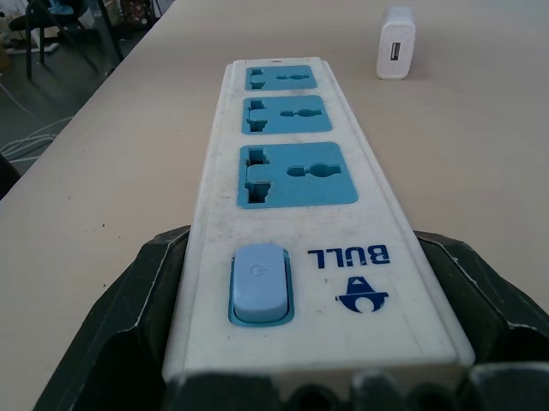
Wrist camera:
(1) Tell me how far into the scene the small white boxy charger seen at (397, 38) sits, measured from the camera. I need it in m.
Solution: About 0.228 meters
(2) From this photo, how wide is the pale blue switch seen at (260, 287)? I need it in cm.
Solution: About 1.1 centimeters
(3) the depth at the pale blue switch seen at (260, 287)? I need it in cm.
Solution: About 6.8 centimeters
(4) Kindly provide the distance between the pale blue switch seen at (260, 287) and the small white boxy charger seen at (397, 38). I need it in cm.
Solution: About 22.5 centimeters
